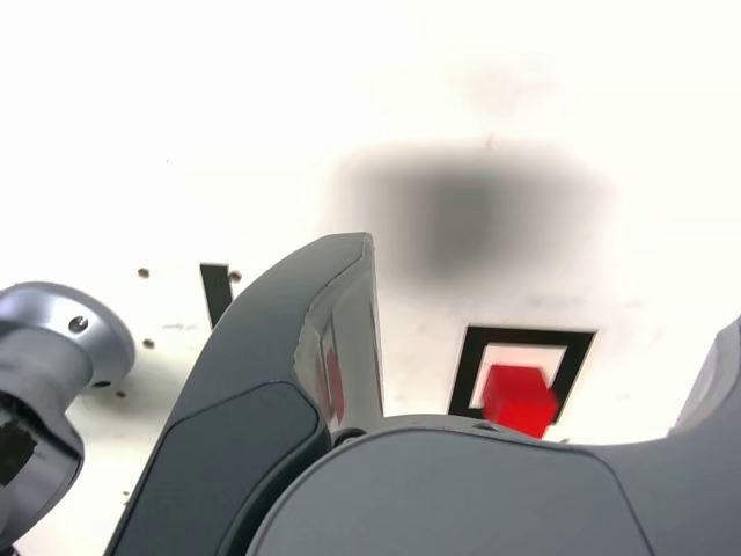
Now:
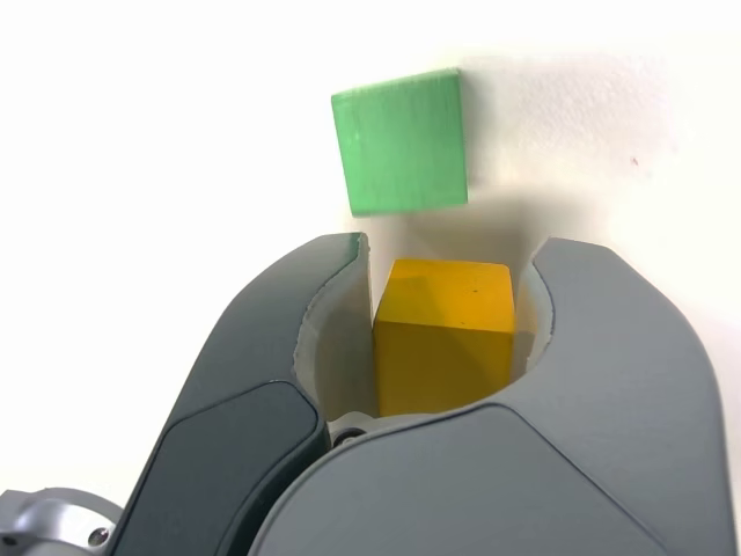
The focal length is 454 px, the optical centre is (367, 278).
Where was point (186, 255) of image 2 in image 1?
out of view
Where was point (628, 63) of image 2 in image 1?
out of view
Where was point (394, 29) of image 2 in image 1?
out of view
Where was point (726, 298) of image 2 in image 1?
[672, 18]
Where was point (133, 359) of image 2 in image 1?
[119, 107]
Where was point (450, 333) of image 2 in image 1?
out of view
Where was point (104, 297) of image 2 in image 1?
[88, 24]
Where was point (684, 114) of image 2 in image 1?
out of view
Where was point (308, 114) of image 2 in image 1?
out of view
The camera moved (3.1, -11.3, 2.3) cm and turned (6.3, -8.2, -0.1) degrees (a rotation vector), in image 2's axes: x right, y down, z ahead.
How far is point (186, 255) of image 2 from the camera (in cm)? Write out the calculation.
Match in image 1: out of view, so can't triangulate
Depth by eye ~ 21.7 cm
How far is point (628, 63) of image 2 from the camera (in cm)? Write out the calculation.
Match in image 1: out of view, so can't triangulate
Depth by eye ~ 15.6 cm
